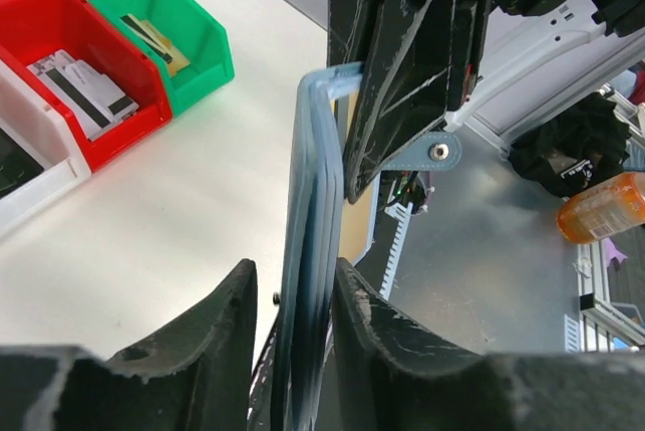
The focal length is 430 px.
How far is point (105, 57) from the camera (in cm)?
49.1
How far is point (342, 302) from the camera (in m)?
0.103
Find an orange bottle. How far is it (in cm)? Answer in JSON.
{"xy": [618, 204], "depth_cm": 75.4}
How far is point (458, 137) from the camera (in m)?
0.830
